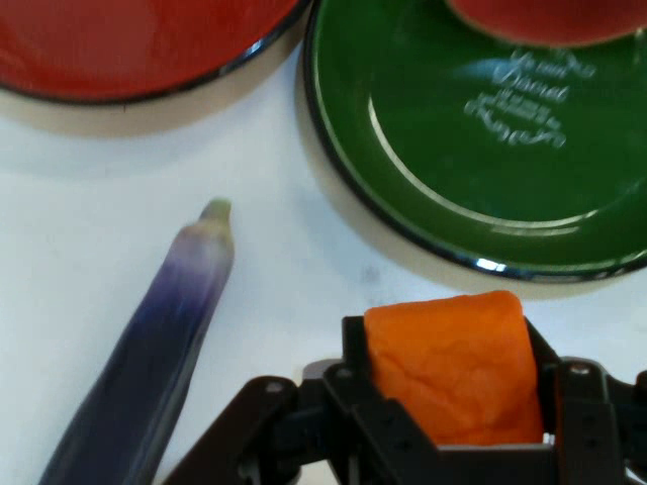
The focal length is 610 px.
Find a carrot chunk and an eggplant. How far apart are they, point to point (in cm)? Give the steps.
Carrot chunk: at (455, 369), depth ≈ 15.0 cm
Eggplant: at (163, 345), depth ≈ 26.5 cm
Difference across the image ≈ 10.3 cm
Depth difference = 26.5 − 15.0 = 11.5 cm
Total distance = √(difference across the image² + depth difference²) = √(10.3² + 11.5²) = 15.4 cm
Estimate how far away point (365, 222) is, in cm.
31.0
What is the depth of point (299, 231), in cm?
31.1
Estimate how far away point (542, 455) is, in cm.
10.7
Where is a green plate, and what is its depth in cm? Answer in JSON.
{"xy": [425, 132], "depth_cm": 31.8}
